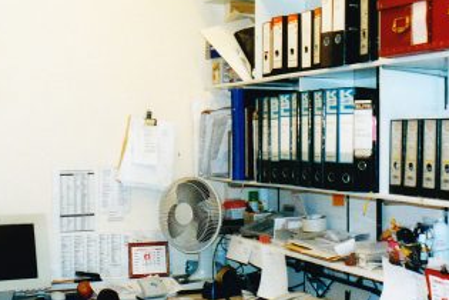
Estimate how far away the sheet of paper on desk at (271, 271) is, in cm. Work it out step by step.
Edges: (268, 244), (271, 299)
Actual size ≈ 23.7 cm
Size in pixels = √((271 - 268)² + (299 - 244)²) = 55 px
Focal length ≈ 770 px
Distance from the camera = focal length · actual size / size in pixels = 770 · 23.7 / 55 = 331.8 cm
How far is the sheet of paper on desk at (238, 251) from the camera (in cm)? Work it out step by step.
Edges: (227, 246), (252, 253)
Actual size ≈ 11.6 cm
Size in pixels = √((252 - 227)² + (253 - 246)²) = 26 px
Distance from the camera = focal length · actual size / size in pixels = 770 · 11.6 / 26 = 343.5 cm
